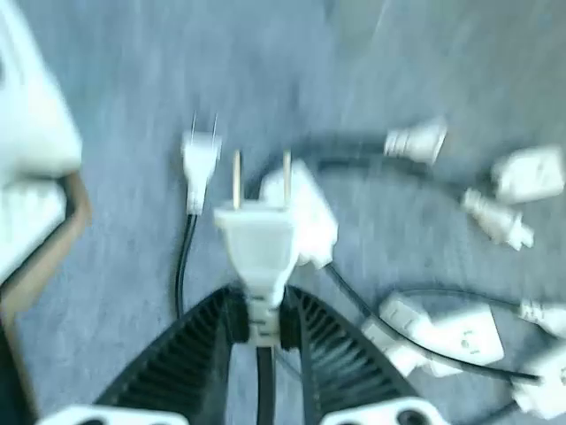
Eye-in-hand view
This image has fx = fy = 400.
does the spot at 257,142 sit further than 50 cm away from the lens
no
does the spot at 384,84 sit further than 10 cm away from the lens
yes
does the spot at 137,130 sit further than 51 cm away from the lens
no
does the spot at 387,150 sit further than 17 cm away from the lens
yes
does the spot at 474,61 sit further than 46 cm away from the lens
no
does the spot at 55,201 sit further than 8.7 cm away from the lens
yes
